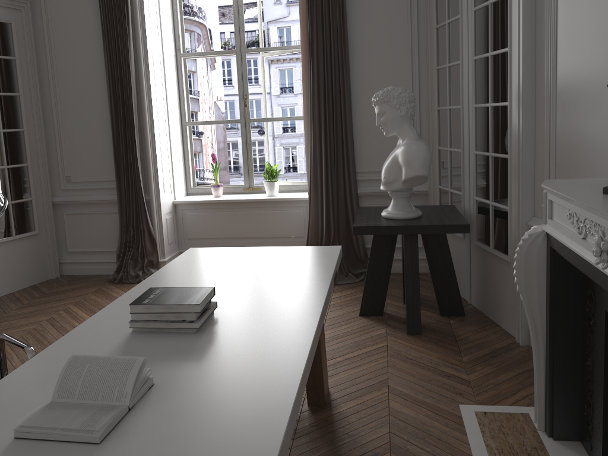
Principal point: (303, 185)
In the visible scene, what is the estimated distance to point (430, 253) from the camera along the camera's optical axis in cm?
377

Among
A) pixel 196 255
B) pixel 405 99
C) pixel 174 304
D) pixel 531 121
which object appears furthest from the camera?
pixel 405 99

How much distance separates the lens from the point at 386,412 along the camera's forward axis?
2.62 metres

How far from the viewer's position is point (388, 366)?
126 inches

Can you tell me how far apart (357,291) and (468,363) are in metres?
1.48

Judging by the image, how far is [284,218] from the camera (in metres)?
5.40

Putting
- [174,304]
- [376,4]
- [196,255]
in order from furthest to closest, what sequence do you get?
[376,4], [196,255], [174,304]

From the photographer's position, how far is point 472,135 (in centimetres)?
378

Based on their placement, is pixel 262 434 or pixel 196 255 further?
pixel 196 255

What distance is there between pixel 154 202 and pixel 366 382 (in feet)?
9.93

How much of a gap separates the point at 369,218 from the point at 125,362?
2490mm

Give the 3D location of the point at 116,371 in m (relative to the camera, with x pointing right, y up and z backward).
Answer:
(-0.50, -0.50, -1.41)

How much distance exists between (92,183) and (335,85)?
8.63 feet

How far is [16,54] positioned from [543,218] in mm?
4769

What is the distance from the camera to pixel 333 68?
15.3 ft

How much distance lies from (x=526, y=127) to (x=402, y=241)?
1268 millimetres

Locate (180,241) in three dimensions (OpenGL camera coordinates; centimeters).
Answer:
(-132, -60, -560)

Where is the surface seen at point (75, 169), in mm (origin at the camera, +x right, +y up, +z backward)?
(-2299, 160, -5285)

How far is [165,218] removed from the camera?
5.30 meters

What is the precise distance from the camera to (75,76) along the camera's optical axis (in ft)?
16.9

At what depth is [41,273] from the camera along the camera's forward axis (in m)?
5.19

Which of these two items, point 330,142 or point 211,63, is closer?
point 330,142

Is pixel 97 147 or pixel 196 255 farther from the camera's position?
pixel 97 147
